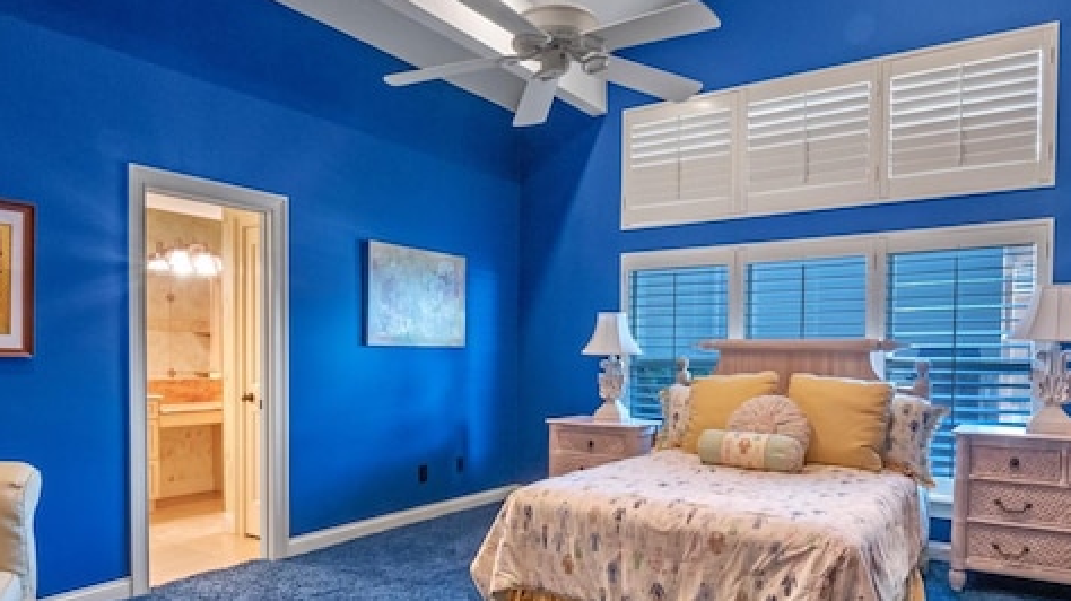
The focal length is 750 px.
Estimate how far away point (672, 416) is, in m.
4.379
